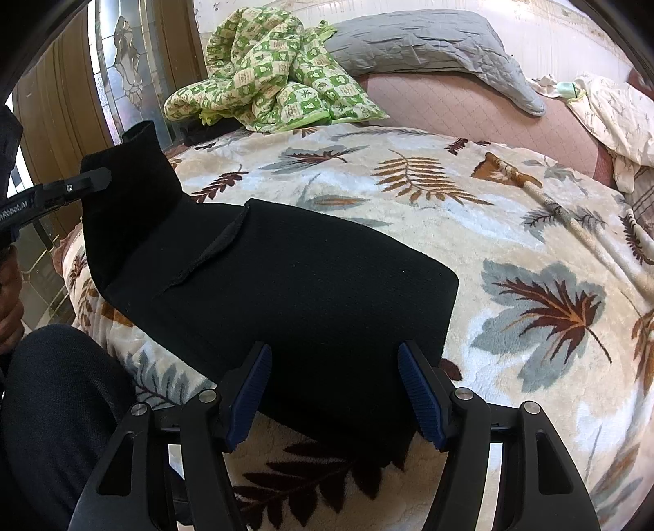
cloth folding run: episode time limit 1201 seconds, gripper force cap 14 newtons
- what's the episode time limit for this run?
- the episode time limit is 1201 seconds.
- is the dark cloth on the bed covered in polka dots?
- no, it's plain black.
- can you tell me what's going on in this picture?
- a black piece of fabric lies on a bed with a patterned blanket, with black gripper jaws in front of it, bundled bedding and pillows behind, and someone's leg and hand at the left.
- The black pants located at (285, 286) vs the leafy blanket located at (531, 253): is the first one farther from the camera? True or false?
- False.
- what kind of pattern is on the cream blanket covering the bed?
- brown and grey-green leaves
- how far between the leafy blanket located at (531, 253) and point (401, 112)
I need it in inches. A rough figure will do. Use a full sentence.
- The segment joining the leafy blanket located at (531, 253) and point (401, 112) has a length of 20 in.
